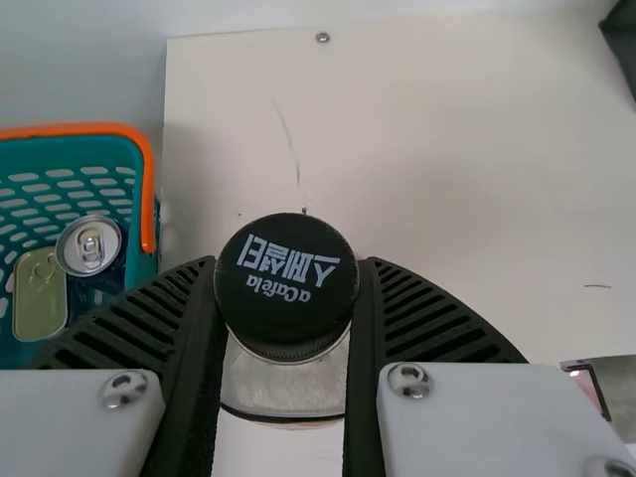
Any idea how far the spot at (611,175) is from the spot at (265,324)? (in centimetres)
40.3 cm
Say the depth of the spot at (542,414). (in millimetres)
61 mm
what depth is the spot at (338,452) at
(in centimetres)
28.0 cm
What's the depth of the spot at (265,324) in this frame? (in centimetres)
9.9 cm
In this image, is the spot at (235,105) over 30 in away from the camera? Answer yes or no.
no
